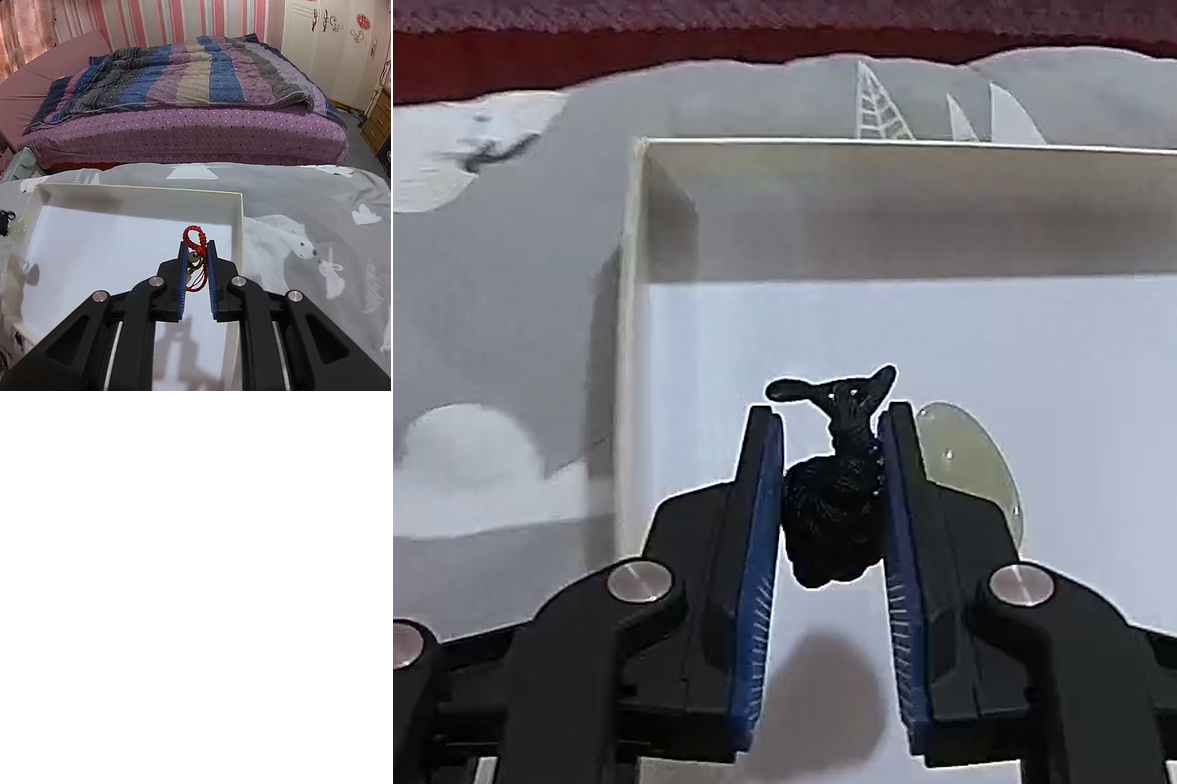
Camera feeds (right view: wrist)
The spot at pixel 487,699 sits 2.8 inches from the camera.
The estimated depth of the pale green pendant seen at 965,459 from the camera is 5.3 inches.
From the lens, the spot at pixel 393,215 is about 8.4 inches away.
The spot at pixel 885,544 has a depth from the camera of 4.7 inches.
The pale green pendant seen at 965,459 and the spot at pixel 885,544 sit about 1.0 inches from each other.
The estimated depth of the spot at pixel 610,122 from the camera is 9.0 inches.
